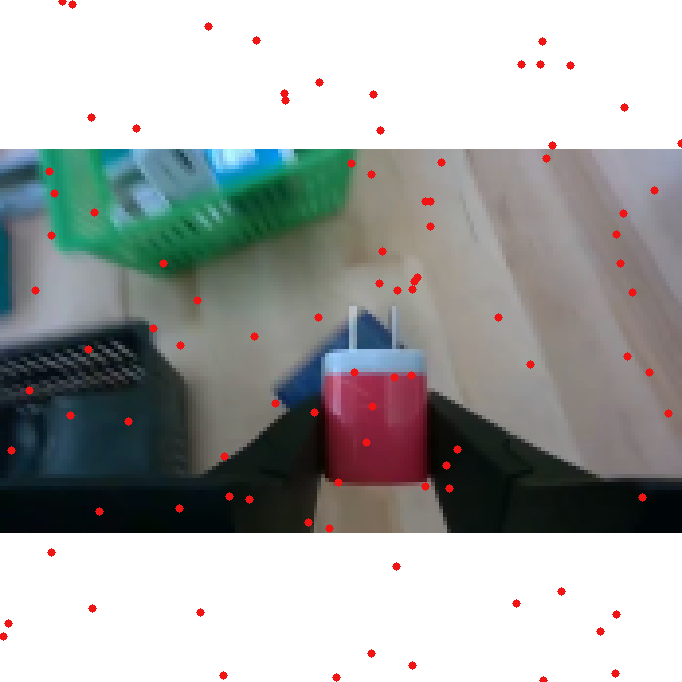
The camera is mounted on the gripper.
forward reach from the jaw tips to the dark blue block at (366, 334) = 0.063 metres
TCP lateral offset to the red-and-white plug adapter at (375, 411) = left: 0.002 metres
